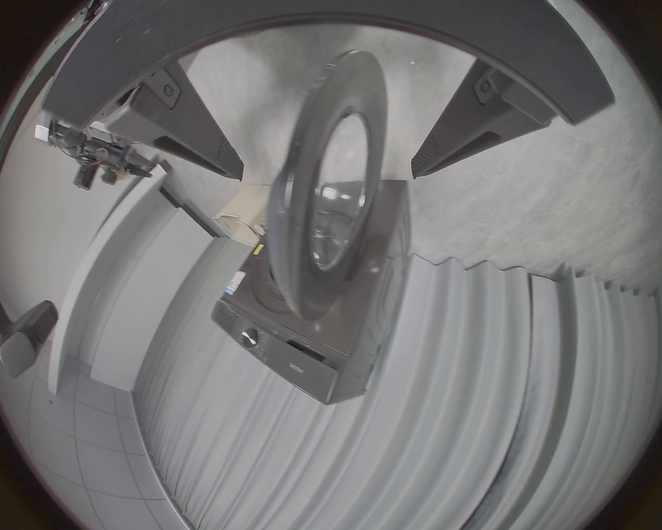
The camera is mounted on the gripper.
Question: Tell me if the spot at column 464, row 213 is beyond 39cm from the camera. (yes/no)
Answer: Yes

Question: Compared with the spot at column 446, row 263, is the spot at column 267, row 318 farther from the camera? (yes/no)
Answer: No

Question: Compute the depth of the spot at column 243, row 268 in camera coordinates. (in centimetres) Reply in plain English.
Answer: The camera is 72.8cm from the spot at column 243, row 268.

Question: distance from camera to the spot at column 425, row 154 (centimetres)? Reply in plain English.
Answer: Looks like 8.1cm.

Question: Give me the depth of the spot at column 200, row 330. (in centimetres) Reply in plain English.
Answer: Estimated at 142.8cm.

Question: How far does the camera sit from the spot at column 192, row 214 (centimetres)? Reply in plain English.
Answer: Approximately 220.6cm.

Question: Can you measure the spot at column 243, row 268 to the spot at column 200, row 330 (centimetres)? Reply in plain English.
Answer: I'd say 128.5cm.

